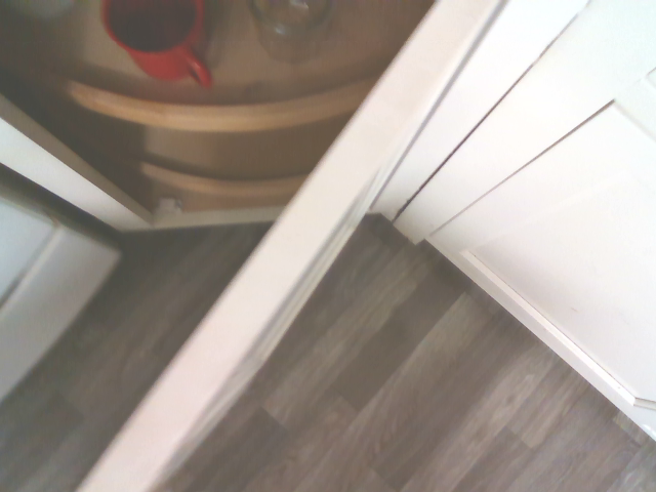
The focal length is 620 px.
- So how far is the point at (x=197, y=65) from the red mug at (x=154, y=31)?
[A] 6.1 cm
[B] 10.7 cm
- [A]
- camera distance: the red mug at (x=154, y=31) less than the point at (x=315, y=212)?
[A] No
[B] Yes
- [A]
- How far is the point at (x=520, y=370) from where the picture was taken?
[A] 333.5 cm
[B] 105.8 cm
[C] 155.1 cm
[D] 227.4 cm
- [B]
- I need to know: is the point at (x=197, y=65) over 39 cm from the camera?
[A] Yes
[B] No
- [A]
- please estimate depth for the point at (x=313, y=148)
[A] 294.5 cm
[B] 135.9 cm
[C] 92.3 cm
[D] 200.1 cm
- [C]
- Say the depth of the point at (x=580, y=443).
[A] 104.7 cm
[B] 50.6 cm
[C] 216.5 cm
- [A]
